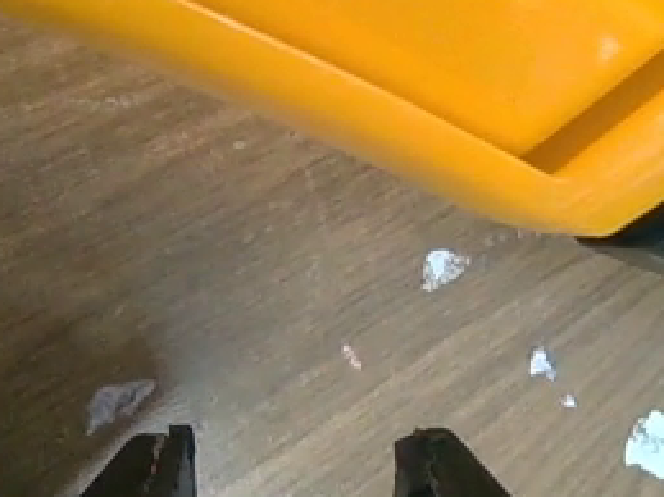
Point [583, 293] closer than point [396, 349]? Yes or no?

no

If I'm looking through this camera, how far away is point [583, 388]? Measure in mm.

approximately 159 millimetres

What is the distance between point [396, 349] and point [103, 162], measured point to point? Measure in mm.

approximately 48 millimetres

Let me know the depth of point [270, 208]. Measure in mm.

approximately 117 millimetres

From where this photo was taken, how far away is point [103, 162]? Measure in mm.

approximately 102 millimetres

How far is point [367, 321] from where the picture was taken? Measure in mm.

approximately 129 millimetres

